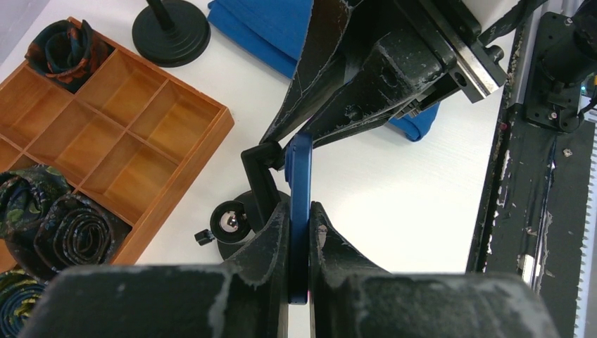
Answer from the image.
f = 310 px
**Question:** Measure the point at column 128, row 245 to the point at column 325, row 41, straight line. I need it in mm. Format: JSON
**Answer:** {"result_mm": 319}

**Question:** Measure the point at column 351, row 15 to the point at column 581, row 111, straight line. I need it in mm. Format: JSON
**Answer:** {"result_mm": 495}

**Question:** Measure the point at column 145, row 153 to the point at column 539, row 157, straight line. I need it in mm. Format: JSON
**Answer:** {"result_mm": 538}

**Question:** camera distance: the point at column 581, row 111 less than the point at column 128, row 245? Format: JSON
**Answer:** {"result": false}

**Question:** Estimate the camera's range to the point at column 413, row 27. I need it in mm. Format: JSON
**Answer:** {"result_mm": 99}

